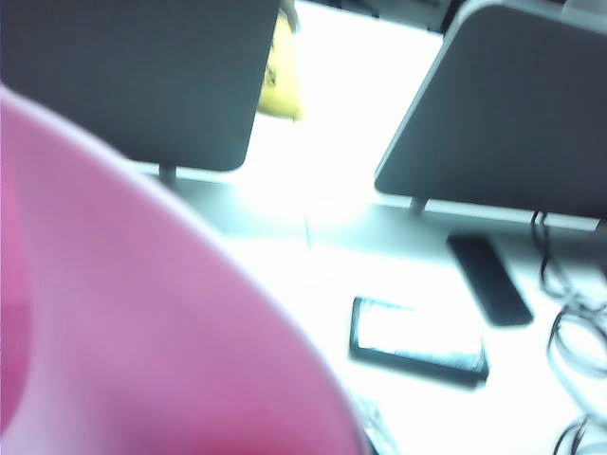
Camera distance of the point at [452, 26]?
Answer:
About 50.2 cm.
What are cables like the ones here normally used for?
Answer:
They normally carry power or data between devices.
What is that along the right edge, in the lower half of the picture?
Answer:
It's a loosely coiled dark cable.
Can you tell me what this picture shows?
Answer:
It's a bright, washed-out view of a pale surface holding dark slab-like objects and cables, with two large dark panels above and a big pink shape filling the lower left.
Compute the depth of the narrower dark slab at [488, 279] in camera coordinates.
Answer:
That's 67.4 cm.
